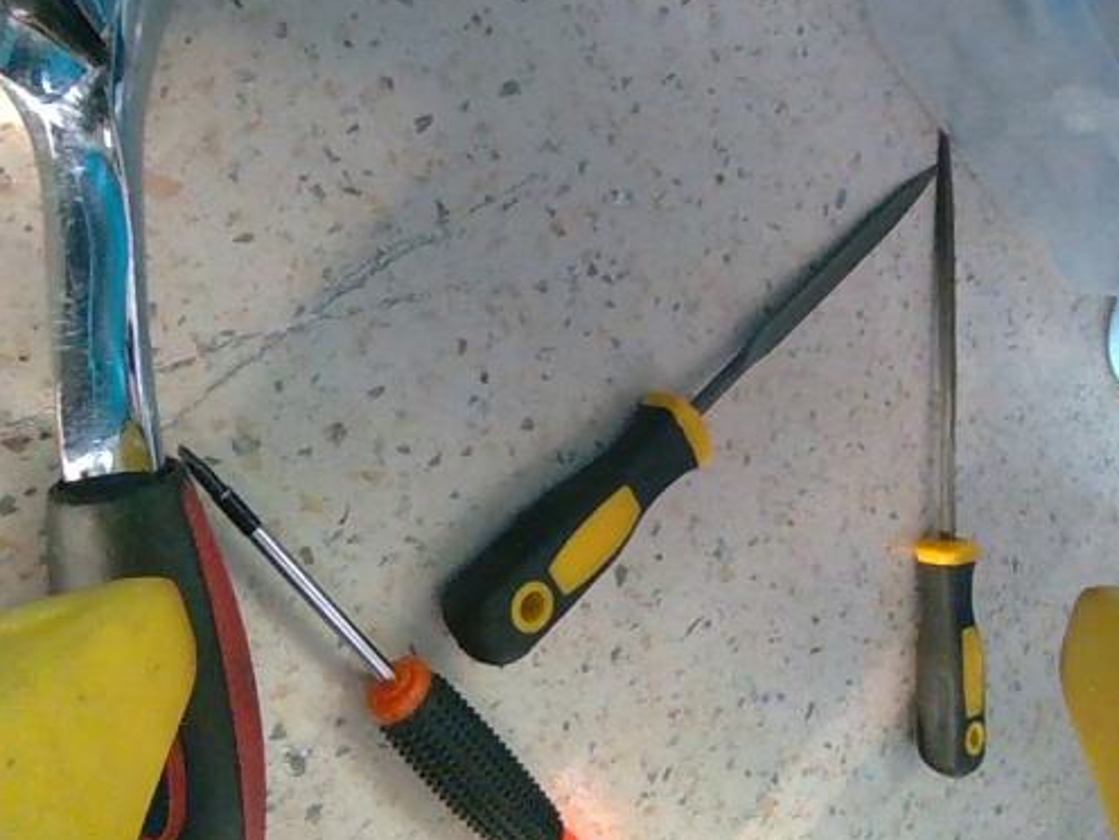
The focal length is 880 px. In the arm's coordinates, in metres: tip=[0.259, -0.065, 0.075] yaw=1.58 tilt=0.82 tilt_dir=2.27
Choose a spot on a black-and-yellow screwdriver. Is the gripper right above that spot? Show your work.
Black-and-yellow screwdriver: at (589, 538)
Going straight down, the gripper lands at: (370, 521)
Error right in the picture ~ 0.034 m
Error up in the picture ~ -0.005 m
Picture right, in the arm's axes = (cos(yaw), sin(yaw)) = (cos(1.58), sin(1.58)) = (-0.009, 1.000)
Picture up, in the arm's axes = (-sin(yaw), cos(yaw)) = (-1.000, -0.009)
Move = error right * picture right + error up * picture up = 0.034 * (-0.009, 1.000) + (-0.005) * (-1.000, -0.009) = (0.005, 0.034) m
Target = tip + move = (0.259, -0.065) + (0.005, 0.034) = (0.264, -0.031) m
Distance to move = sqrt(0.005**2 + 0.034**2) = 0.034 m
Lined up (within 0.02 m)? 0.034 >= 0.02, so no
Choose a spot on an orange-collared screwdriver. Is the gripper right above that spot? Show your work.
Orange-collared screwdriver: at (443, 753)
Going straight down, the gripper lands at: (370, 521)
Error right in the picture ~ 0.008 m
Error up in the picture ~ -0.037 m
Picture right, in the arm's axes = (cos(yaw), sin(yaw)) = (cos(1.58), sin(1.58)) = (-0.009, 1.000)
Picture up, in the arm's axes = (-sin(yaw), cos(yaw)) = (-1.000, -0.009)
Move = error right * picture right + error up * picture up = 0.008 * (-0.009, 1.000) + (-0.037) * (-1.000, -0.009) = (0.037, 0.008) m
Target = tip + move = (0.259, -0.065) + (0.037, 0.008) = (0.296, -0.057) m
Distance to move = sqrt(0.037**2 + 0.008**2) = 0.038 m
Lined up (within 0.02 m)? 0.038 >= 0.02, so no
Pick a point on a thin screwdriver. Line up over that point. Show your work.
Thin screwdriver: at (944, 448)
Going straight down, the gripper lands at: (370, 521)
Error right in the picture ~ 0.163 m
Error up in the picture ~ -0.003 m
Picture right, in the arm's axes = (cos(yaw), sin(yaw)) = (cos(1.58), sin(1.58)) = (-0.009, 1.000)
Picture up, in the arm's axes = (-sin(yaw), cos(yaw)) = (-1.000, -0.009)
Move = error right * picture right + error up * picture up = 0.163 * (-0.009, 1.000) + (-0.003) * (-1.000, -0.009) = (0.002, 0.163) m
Target = tip + move = (0.259, -0.065) + (0.002, 0.163) = (0.261, 0.098) m
Distance to move = sqrt(0.002**2 + 0.163**2) = 0.163 m
Lined up before the move (within 0.02 m)? 0.163 >= 0.02, so no
